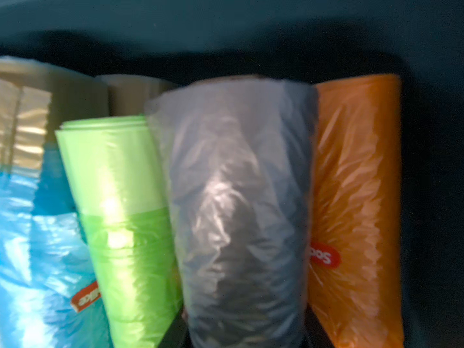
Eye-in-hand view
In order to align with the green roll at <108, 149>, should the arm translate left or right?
left
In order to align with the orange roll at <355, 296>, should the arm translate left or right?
right
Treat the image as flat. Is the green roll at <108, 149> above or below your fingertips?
above
